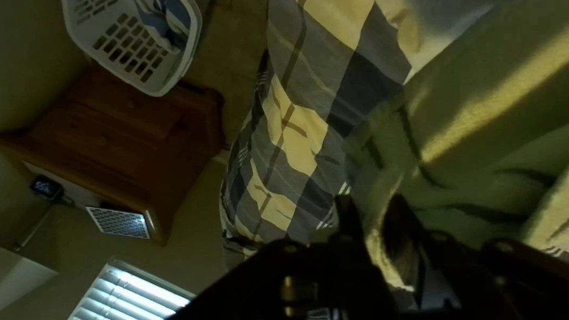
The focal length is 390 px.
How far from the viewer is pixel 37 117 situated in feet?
5.217

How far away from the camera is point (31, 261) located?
1497 millimetres

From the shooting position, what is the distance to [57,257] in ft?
5.496

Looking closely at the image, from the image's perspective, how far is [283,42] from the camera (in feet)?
1.566

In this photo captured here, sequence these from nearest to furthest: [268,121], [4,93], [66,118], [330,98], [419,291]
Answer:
1. [419,291]
2. [330,98]
3. [268,121]
4. [4,93]
5. [66,118]

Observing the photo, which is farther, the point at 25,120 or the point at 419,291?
the point at 25,120

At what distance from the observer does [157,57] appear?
1.475 meters

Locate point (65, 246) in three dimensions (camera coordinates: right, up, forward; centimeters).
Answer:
(-92.4, -36.6, 169.6)

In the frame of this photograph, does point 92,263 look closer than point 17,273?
No

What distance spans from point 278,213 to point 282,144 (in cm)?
23.1

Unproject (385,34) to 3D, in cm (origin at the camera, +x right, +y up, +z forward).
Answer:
(9.0, 11.2, 35.0)

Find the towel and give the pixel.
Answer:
(491, 187)

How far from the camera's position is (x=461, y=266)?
10.1 centimetres

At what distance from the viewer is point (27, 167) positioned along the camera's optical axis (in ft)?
5.233

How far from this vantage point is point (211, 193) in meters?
1.819

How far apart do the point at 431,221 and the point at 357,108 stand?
0.310m

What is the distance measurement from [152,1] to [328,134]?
1003 mm

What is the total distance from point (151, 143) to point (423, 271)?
61.95 inches
